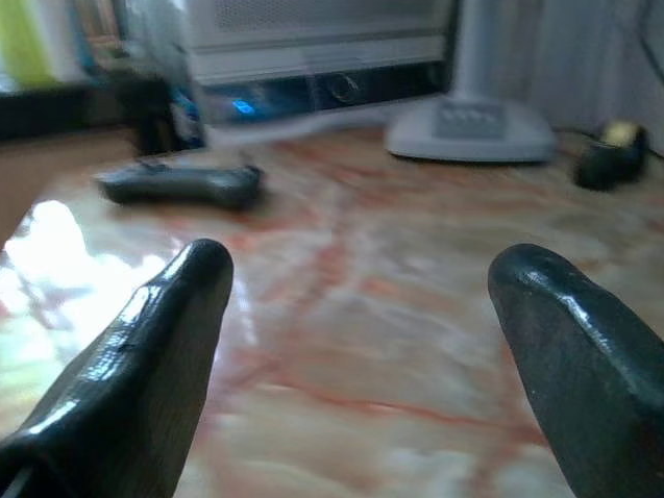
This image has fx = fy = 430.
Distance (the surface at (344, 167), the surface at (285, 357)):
39.8 centimeters
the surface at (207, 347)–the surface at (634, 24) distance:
84.2 centimeters
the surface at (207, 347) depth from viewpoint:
9.0 centimeters
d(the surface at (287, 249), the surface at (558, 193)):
34.6 centimeters
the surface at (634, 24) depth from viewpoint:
65.8 centimeters
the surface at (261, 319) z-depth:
31.5 centimeters
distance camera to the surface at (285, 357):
27.8 centimeters
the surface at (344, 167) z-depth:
62.4 centimeters
